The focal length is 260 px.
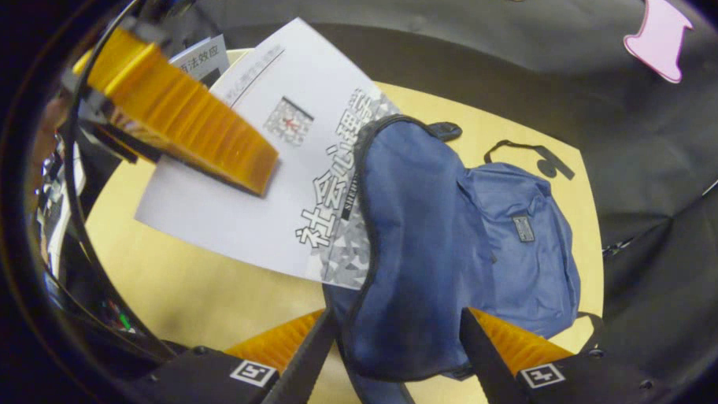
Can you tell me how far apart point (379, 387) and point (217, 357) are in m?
0.244

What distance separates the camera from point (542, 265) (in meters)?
0.297

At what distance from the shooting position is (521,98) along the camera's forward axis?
490mm

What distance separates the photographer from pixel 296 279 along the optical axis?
352mm

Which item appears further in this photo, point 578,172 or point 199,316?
point 578,172

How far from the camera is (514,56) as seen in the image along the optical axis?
15.86 inches

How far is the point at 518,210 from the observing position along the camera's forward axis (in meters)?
0.341

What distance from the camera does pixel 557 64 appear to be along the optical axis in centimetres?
35.8

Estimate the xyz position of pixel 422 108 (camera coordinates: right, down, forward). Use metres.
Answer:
(0.145, -0.260, 0.578)

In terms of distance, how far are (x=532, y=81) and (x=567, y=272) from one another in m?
0.466

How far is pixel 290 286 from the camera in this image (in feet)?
1.138

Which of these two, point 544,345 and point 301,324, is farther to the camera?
point 301,324

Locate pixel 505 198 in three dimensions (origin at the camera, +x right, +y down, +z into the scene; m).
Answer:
(0.223, -0.010, 0.352)

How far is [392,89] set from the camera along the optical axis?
24.72 inches

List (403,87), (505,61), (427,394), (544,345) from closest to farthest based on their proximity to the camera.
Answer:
(544,345) → (427,394) → (505,61) → (403,87)

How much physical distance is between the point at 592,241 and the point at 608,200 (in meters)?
0.327

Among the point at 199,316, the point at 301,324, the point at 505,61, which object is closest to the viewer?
the point at 301,324

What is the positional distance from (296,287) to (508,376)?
32.5 cm

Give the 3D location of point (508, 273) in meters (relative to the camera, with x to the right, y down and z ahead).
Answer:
(0.199, 0.107, 0.295)

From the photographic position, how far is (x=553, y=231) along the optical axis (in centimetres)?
32.0

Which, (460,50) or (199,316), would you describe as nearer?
(199,316)

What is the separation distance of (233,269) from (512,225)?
0.432m

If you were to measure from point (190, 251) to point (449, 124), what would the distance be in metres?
0.587
